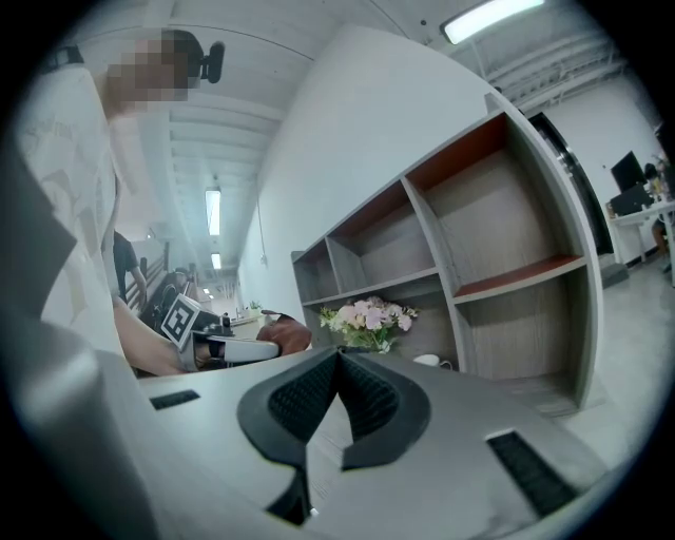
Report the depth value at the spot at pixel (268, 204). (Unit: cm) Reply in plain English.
The spot at pixel (268, 204) sits 150.6cm from the camera.

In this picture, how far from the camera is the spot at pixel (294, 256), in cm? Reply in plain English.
Seen from the camera, the spot at pixel (294, 256) lies at a depth of 78.8cm.

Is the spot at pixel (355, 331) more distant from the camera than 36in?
No

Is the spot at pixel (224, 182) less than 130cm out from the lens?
No

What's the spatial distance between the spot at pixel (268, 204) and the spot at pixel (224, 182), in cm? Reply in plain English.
The spot at pixel (268, 204) and the spot at pixel (224, 182) sit about 111.7cm from each other.

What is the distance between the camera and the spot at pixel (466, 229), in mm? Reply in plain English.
The depth of the spot at pixel (466, 229) is 321mm.

